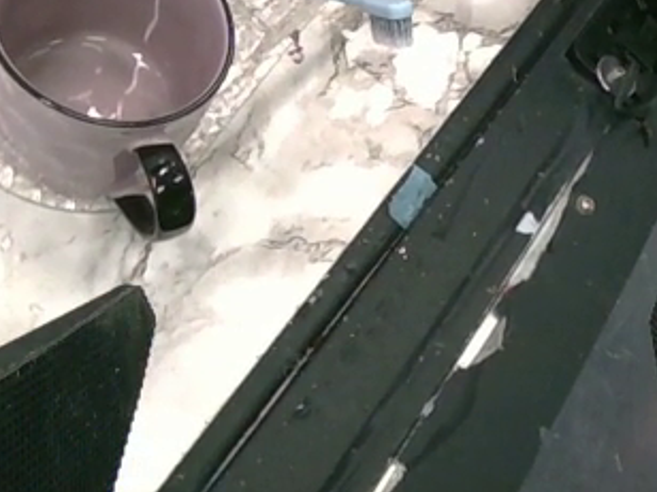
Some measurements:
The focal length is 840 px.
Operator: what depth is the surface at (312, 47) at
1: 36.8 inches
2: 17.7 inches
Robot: 2
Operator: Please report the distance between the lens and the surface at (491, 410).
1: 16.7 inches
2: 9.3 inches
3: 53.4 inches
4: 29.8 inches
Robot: 1
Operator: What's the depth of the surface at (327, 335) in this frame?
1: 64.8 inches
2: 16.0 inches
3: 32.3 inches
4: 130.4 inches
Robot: 2
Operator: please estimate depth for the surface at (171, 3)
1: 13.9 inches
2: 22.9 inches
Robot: 1
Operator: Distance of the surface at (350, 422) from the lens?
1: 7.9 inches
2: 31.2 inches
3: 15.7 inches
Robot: 3
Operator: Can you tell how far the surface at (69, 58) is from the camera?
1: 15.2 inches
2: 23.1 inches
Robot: 1
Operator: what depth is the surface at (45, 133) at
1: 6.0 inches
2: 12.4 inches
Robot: 2
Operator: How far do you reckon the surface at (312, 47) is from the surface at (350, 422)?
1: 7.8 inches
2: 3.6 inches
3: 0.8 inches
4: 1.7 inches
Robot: 1
